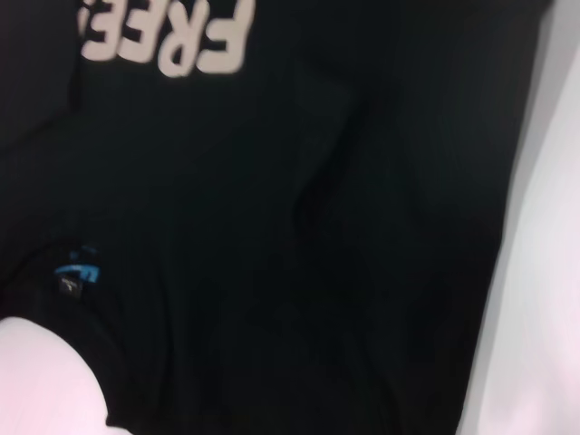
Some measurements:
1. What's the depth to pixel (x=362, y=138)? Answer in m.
0.27 m.
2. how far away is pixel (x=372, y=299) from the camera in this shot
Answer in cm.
25 cm.
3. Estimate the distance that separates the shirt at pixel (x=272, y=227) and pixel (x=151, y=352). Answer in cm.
10 cm.
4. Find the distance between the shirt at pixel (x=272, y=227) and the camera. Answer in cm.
29 cm.
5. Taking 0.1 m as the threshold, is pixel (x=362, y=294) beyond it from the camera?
Yes.
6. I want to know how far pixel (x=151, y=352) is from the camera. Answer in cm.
31 cm.
